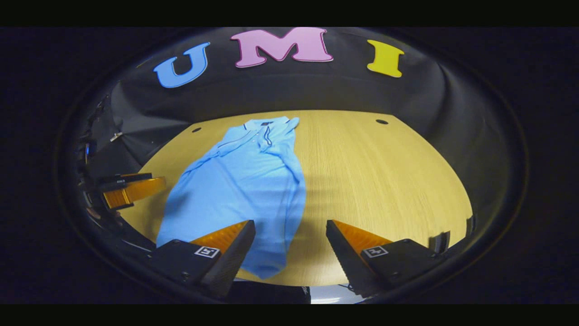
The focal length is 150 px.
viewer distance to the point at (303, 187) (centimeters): 27.3
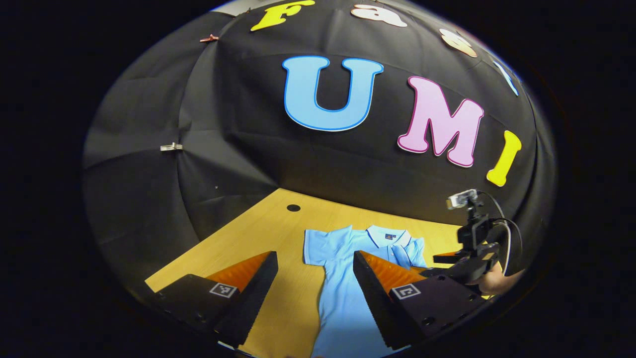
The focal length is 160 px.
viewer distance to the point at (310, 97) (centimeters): 42.4
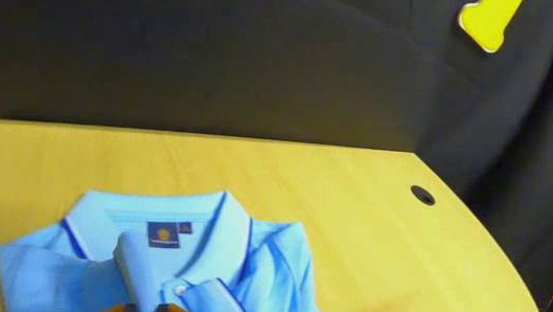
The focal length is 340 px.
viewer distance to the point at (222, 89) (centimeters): 33.6
